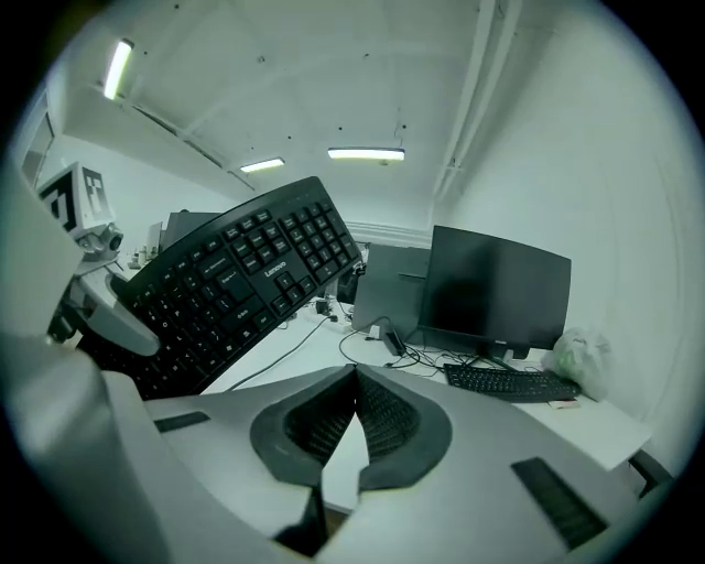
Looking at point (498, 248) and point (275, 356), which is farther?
point (498, 248)

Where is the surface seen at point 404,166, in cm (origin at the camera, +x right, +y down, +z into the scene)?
(101.1, -227.7, 285.8)

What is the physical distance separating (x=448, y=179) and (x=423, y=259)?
2670mm

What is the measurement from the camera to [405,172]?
9.916ft

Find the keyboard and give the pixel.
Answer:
[238,292]

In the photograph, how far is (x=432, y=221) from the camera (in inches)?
121.98

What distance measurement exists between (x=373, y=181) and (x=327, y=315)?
3420 mm

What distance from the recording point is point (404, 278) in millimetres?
814

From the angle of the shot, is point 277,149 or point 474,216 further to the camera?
point 277,149

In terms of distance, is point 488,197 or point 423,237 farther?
point 423,237

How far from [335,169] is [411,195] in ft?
5.98

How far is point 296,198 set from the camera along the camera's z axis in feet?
0.64

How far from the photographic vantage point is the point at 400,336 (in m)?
0.64

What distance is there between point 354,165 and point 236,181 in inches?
135.23

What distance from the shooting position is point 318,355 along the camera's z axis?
46.5 cm

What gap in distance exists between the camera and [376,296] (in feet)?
2.19

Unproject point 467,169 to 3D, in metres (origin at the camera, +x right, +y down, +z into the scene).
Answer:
(1.987, -1.962, 2.248)

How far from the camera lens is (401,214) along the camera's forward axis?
10.574 feet
